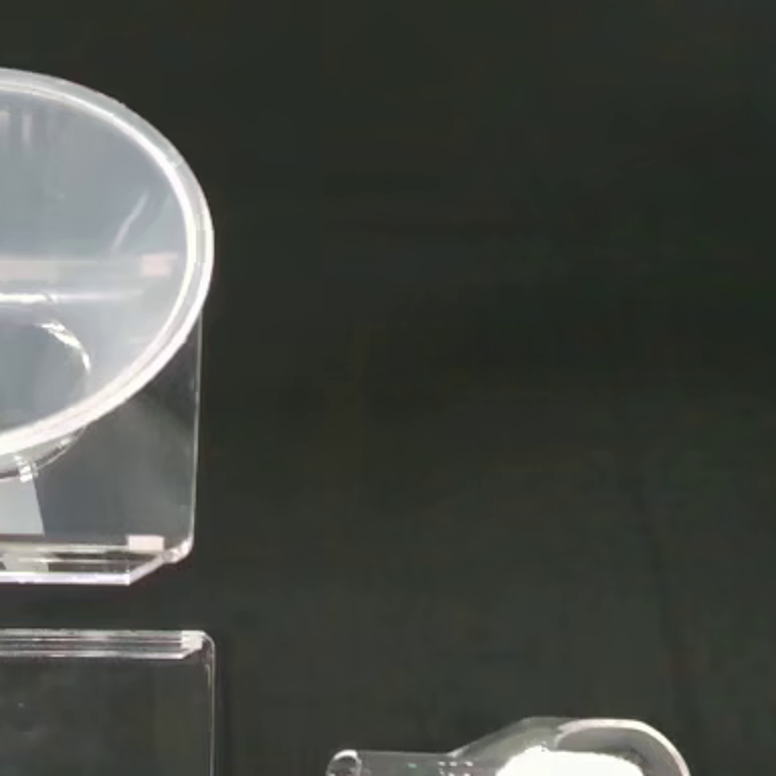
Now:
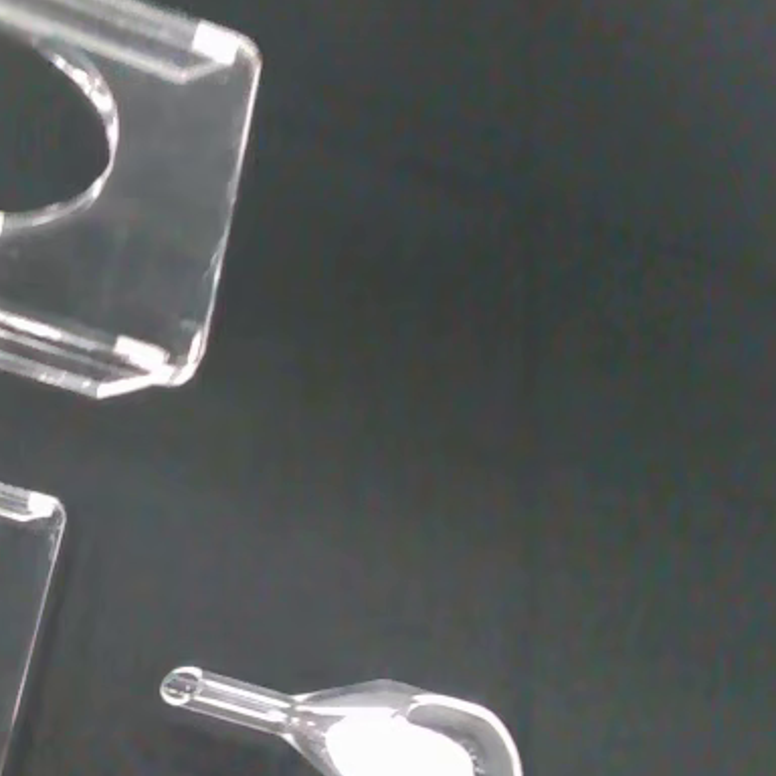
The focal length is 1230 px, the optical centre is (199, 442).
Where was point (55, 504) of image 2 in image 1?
[202, 636]
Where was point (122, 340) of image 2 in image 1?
[130, 538]
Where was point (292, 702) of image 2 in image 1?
[447, 759]
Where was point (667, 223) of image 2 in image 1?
[722, 200]
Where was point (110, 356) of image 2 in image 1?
[121, 554]
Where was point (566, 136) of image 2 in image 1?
[600, 151]
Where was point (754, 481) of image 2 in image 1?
out of view
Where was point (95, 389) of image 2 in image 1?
[122, 579]
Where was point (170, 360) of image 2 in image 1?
[169, 543]
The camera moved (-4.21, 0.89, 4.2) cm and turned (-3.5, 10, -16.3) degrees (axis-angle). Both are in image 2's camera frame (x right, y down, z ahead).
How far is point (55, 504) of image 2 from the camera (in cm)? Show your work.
Same point in image 1: (202, 636)
Lens distortion: small
With the camera's turn undone = (202, 636) rotated by (3.5, -10, 16.3) degrees = (-56, 526)
Disparity in x = -56 - 55 = -111 px
Pixels from centre = -56 - 199 = -255 px
Depth = (focal length * move right - pixels from centre * move ahead) / disparity = (1230 * (-4.21) - (-255) * 4.2) / (-111) = (-5178.3 - (-1071)) / (-111) = -4107.3 / (-111) = 37.0 cm
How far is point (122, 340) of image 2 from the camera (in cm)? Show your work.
Same point in image 1: (130, 538)
Lens distortion: small
With the camera's turn undone = (130, 538) rotated by (3.5, -10, 16.3) degrees = (-101, 410)
Disparity in x = -101 - 122 = -223 px
Pixels from centre = -101 - 199 = -300 px
Depth = (focal length * move right - pixels from centre * move ahead) / disparity = (1230 * (-4.21) - (-300) * 4.2) / (-223) = (-5178.3 - (-1260)) / (-223) = -3918.3 / (-223) = 17.6 cm
